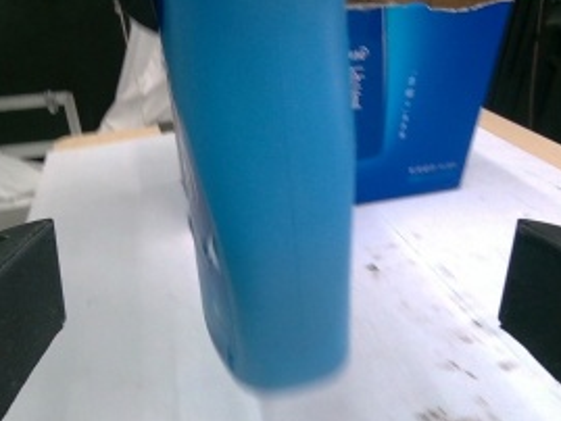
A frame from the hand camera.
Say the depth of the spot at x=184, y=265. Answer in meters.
That's 0.331 m.

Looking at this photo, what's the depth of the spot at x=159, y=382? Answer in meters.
0.244 m or so.

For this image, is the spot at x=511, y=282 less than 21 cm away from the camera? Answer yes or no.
Yes

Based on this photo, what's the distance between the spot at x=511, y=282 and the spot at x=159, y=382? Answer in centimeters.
The distance is about 20.3 cm.

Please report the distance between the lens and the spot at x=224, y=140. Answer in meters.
Roughly 0.094 m.

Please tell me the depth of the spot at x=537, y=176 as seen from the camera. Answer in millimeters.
Estimated at 455 mm.

